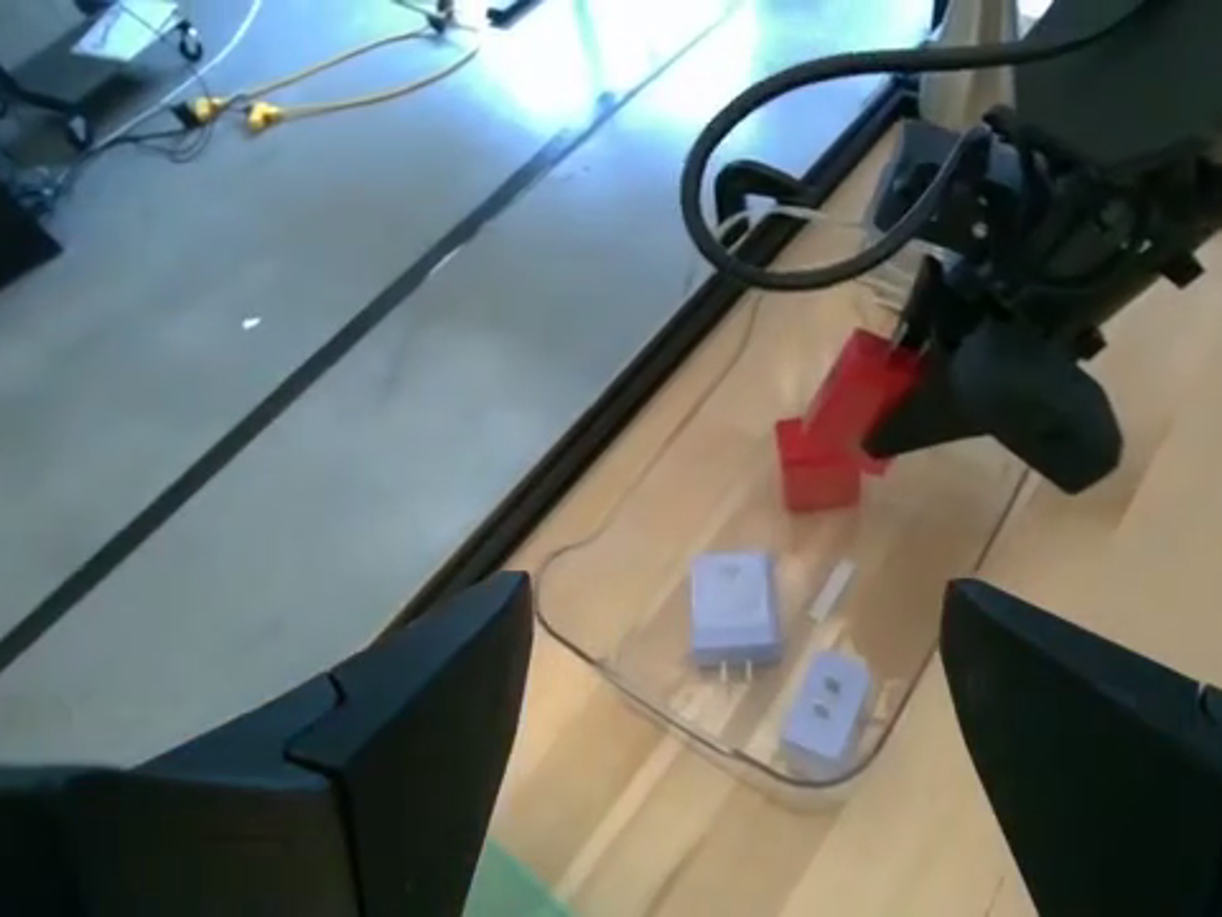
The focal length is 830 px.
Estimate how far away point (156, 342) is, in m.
2.037
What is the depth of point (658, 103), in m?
2.267
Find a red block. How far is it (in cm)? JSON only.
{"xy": [815, 469], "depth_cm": 45.7}
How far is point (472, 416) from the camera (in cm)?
172.1
